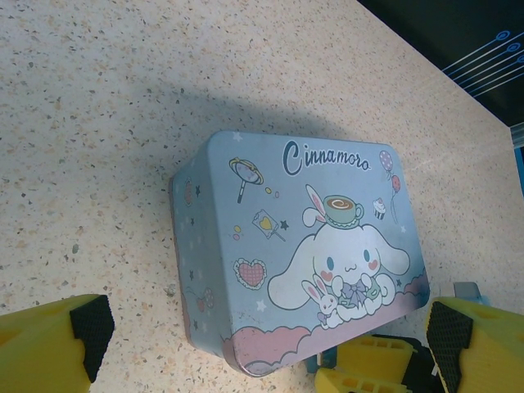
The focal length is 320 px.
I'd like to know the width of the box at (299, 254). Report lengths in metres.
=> ~0.127 metres
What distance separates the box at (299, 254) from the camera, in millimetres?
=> ~184 millimetres
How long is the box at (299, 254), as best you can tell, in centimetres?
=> ~18.3 centimetres
